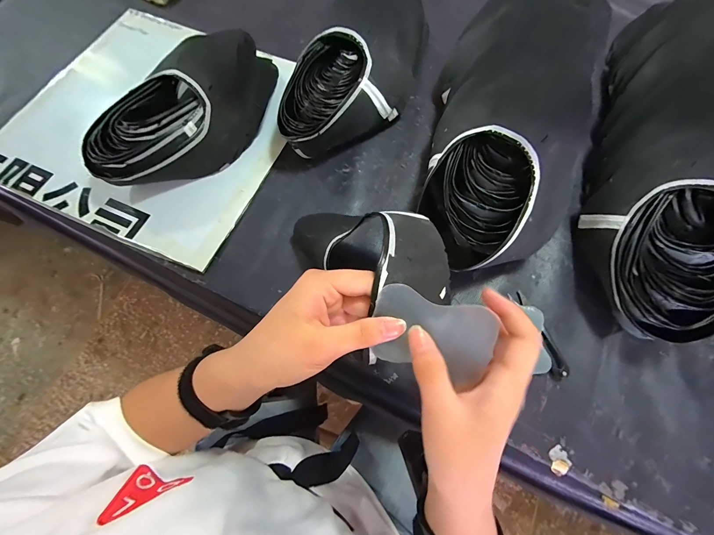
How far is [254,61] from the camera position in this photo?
405 millimetres

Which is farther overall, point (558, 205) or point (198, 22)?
point (198, 22)

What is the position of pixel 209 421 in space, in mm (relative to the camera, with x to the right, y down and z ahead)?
(-117, 122, 238)

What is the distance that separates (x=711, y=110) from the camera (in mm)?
304

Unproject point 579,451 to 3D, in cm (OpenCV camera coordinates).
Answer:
(23.6, 19.6, 31.8)

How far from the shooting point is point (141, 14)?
1.772 feet

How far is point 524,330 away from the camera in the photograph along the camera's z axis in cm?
19.7

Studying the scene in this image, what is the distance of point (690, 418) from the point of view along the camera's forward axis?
32.6 cm

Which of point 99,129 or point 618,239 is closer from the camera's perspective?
point 618,239

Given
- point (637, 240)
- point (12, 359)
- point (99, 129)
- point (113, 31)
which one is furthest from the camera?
point (12, 359)

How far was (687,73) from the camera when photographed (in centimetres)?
33.9

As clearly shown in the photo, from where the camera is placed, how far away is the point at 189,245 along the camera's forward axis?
390mm

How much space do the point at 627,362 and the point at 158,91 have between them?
66.6cm

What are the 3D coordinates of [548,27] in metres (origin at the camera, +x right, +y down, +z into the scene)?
(0.208, -0.261, 0.326)

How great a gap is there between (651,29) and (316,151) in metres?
0.526

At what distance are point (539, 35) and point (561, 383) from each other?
0.385 m

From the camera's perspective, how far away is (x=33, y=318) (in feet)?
3.706

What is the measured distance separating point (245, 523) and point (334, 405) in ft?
2.815

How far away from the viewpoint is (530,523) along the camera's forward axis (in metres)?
0.900

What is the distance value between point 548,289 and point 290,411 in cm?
41.2

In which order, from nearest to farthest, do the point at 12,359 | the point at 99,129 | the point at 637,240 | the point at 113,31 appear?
1. the point at 637,240
2. the point at 99,129
3. the point at 113,31
4. the point at 12,359

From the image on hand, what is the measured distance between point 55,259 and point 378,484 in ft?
4.815

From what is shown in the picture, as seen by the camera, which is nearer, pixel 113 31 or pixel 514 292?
pixel 514 292
